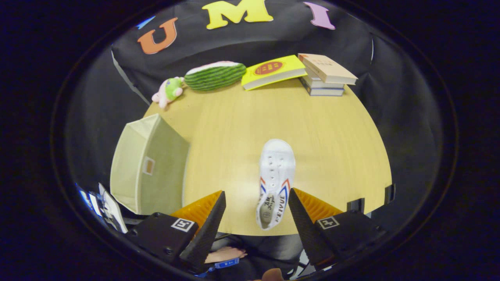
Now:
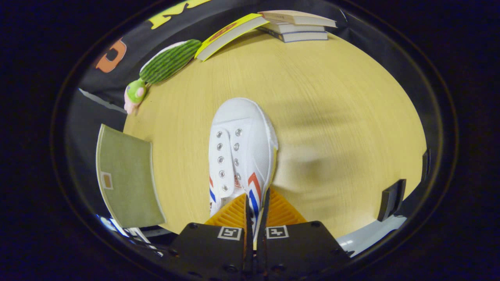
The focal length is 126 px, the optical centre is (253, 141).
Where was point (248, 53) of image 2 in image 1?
[285, 98]
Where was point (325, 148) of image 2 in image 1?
[318, 174]
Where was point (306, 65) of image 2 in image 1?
[320, 122]
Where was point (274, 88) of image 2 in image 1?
[298, 135]
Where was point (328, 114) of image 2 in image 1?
[324, 156]
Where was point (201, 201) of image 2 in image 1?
[234, 196]
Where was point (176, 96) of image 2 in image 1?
[221, 114]
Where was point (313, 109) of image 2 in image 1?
[316, 152]
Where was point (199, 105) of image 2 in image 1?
[245, 130]
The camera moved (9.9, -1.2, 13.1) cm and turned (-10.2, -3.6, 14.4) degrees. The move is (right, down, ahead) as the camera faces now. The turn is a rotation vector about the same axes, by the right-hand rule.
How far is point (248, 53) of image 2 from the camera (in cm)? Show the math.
In image 1: (285, 98)
Lens distortion: too large to triangulate
Depth ≈ 24.8 cm
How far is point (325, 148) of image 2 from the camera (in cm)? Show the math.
In image 1: (318, 174)
Lens distortion: too large to triangulate
Depth ≈ 14.9 cm
